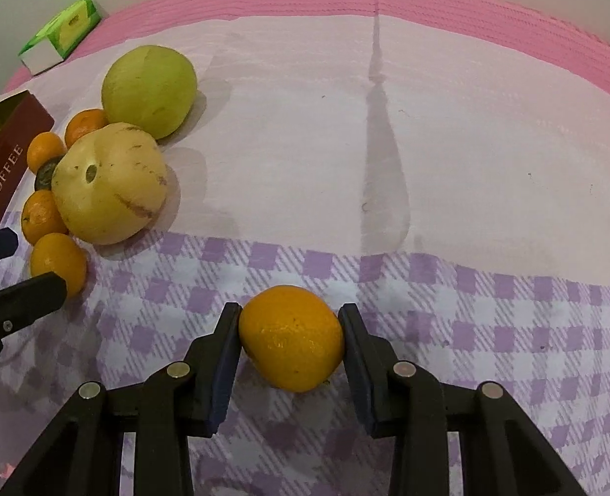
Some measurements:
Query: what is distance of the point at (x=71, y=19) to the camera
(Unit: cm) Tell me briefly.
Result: Depth: 26.7 centimetres.
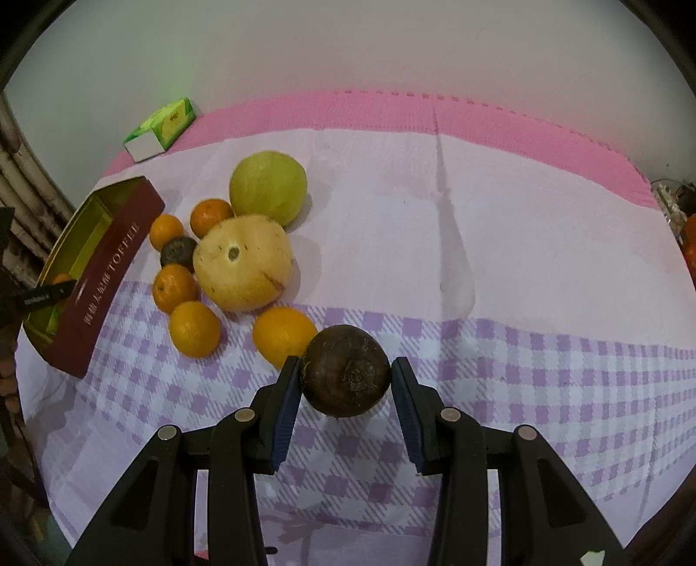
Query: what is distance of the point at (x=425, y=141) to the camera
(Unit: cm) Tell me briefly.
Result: Depth: 26.7 centimetres.
